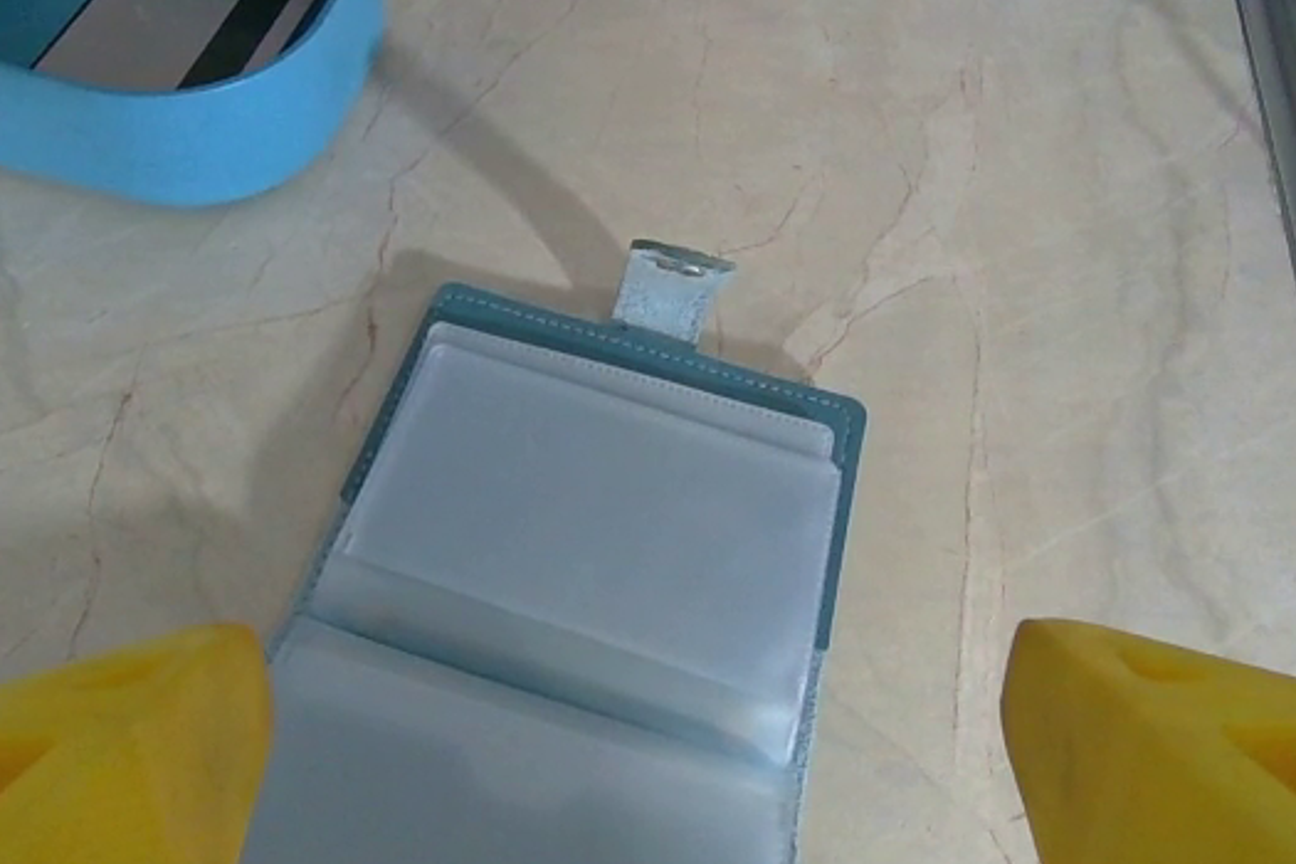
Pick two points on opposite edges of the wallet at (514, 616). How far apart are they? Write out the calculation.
Actual span ~ 10.3 cm
Edge pixels: (306, 587), (824, 660)
Span in the image = sqrt((824 - 306)**2 + (660 - 587)**2) = 523 px
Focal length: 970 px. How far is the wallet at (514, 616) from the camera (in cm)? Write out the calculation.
Depth = focal length * actual span / span in the image = 970 * 10.3 / 523 = 19.1 cm
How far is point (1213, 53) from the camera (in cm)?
32.8
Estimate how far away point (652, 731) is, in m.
0.176
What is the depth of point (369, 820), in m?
0.161
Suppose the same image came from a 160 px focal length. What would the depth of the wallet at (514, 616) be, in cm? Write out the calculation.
Depth = focal length * actual span / span in the image = 160 * 10.3 / 523 = 3.2 cm
